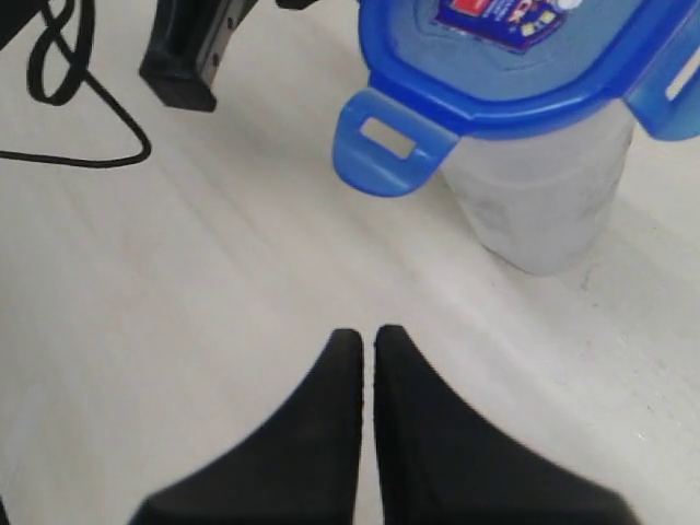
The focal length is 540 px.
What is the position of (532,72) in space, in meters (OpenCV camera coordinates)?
(0.045, -0.041, 0.132)

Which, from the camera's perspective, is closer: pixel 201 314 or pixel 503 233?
pixel 503 233

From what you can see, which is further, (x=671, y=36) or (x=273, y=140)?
(x=273, y=140)

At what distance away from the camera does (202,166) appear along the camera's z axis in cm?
39.7

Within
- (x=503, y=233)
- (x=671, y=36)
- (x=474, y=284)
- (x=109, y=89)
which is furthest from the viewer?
(x=109, y=89)

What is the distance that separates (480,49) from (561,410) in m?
0.193

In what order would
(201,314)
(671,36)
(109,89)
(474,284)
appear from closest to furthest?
(671,36), (474,284), (201,314), (109,89)

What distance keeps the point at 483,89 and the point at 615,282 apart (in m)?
0.179

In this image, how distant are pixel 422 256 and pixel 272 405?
0.407 ft

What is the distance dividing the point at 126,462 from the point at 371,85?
0.300m

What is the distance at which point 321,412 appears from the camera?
7.9cm

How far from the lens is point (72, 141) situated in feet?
1.494

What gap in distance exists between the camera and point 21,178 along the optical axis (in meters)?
0.462

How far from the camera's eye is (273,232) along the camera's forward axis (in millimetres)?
357

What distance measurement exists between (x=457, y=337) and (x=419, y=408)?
0.719ft

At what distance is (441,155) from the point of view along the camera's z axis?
0.447ft

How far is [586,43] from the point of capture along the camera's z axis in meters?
0.129

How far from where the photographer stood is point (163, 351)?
0.357 m

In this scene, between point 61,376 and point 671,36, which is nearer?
point 671,36

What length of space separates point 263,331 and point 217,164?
13.3 cm

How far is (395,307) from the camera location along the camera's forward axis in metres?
0.310

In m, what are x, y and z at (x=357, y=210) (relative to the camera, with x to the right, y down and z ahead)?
(0.005, -0.019, 0.341)

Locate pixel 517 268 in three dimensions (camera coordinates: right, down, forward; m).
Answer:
(0.091, 0.015, 0.291)
